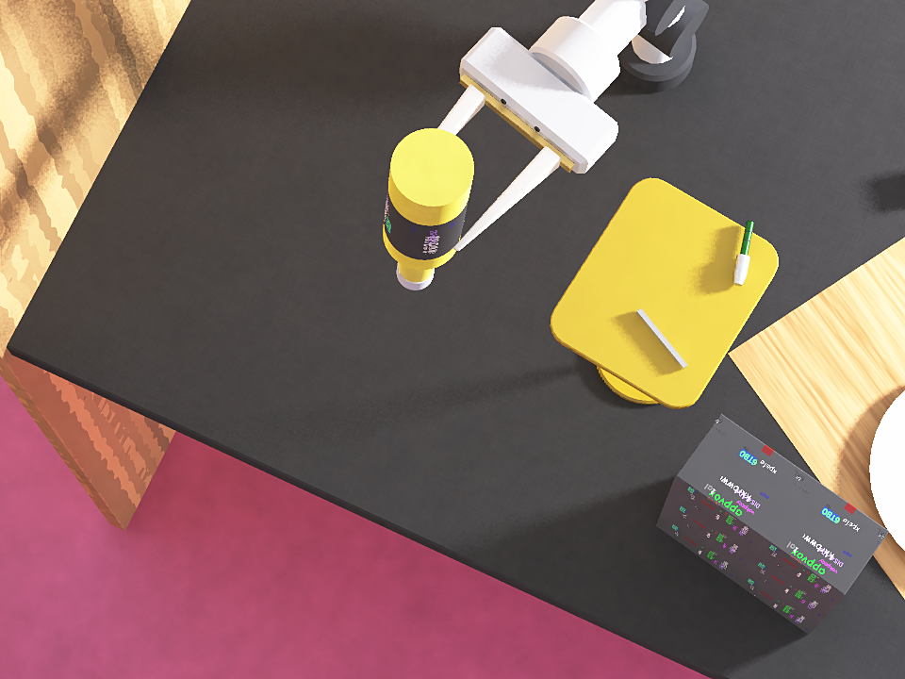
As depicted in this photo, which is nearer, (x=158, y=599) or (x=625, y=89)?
(x=625, y=89)

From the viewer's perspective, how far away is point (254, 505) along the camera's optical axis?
9.634 feet

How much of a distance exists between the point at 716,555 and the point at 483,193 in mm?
387

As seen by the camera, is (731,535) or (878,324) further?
(878,324)

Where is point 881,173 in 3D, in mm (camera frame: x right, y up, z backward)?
(380, 147, -2187)

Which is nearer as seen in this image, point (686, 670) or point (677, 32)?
point (677, 32)

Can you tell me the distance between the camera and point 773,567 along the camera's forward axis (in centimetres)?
195.4

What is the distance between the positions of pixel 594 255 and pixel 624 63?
0.912 ft

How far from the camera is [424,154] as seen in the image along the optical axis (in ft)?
5.810

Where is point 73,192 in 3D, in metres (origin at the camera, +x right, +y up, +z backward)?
(-0.329, 0.127, -2.143)

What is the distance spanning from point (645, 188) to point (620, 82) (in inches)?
9.92

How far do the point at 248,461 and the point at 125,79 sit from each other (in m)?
0.349

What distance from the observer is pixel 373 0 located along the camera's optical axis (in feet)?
7.326

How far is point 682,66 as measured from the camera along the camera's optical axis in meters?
2.178

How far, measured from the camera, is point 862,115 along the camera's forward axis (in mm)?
2201

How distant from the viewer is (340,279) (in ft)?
7.100

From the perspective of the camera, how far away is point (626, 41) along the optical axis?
1930 millimetres
